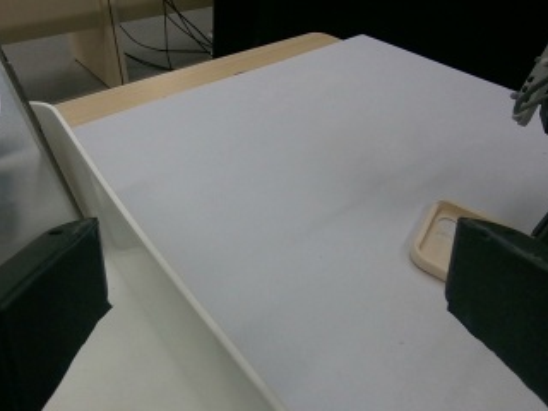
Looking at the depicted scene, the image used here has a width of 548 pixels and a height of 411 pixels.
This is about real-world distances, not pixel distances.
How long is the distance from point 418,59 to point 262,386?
0.603 m

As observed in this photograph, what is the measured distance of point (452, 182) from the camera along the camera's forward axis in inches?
14.62

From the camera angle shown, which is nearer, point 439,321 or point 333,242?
point 439,321

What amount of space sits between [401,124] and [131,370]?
0.382m

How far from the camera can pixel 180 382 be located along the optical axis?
0.669 feet

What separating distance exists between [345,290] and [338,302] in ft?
0.040

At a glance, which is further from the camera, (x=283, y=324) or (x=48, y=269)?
(x=283, y=324)

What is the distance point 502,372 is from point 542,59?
0.653 ft

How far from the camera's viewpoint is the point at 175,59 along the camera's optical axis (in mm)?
1999

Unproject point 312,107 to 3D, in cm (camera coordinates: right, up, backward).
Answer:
(4.5, 11.9, -45.2)

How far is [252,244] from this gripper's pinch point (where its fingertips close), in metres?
0.174

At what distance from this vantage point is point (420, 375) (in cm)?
22.7

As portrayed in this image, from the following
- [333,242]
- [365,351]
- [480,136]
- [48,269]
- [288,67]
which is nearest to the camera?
[48,269]

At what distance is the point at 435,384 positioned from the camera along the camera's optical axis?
0.224 metres

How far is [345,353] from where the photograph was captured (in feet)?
0.757

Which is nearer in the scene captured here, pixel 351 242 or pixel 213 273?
pixel 213 273

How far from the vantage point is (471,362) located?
0.777 ft

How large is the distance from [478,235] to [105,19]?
178.4cm

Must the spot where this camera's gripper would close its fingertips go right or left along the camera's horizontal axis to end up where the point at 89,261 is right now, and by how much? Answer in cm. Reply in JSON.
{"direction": "left", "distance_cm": 4.3}

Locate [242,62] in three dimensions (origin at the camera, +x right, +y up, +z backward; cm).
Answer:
(-5.1, 22.4, -58.0)

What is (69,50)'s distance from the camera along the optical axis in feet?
6.748

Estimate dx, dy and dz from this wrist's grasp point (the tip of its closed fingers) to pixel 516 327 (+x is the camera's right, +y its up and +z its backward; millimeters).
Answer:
(48, -17, 35)

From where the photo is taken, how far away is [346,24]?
128.8cm

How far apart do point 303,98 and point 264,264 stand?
0.873 ft

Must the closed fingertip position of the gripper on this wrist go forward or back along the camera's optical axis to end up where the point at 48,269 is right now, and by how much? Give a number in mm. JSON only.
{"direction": "back", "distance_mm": 47}

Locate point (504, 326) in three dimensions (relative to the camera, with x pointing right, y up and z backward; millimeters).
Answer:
(48, -25, -81)

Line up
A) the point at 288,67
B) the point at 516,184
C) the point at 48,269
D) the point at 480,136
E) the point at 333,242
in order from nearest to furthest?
1. the point at 48,269
2. the point at 333,242
3. the point at 516,184
4. the point at 480,136
5. the point at 288,67
